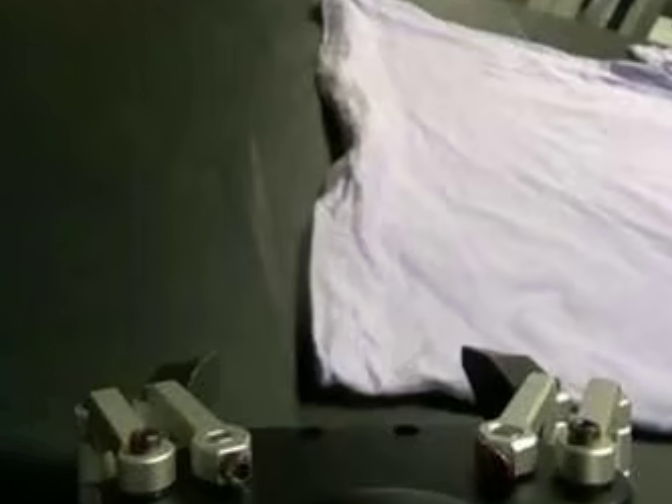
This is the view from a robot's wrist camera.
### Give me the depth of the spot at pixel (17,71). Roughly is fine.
36 cm

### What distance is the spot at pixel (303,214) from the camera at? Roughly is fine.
34 cm

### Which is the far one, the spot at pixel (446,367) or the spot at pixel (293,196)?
the spot at pixel (293,196)

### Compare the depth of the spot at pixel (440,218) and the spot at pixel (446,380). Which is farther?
the spot at pixel (440,218)

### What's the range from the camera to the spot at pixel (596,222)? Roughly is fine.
40 cm

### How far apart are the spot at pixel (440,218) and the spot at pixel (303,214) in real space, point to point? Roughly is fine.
7 cm

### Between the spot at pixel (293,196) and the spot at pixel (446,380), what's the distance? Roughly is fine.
13 cm

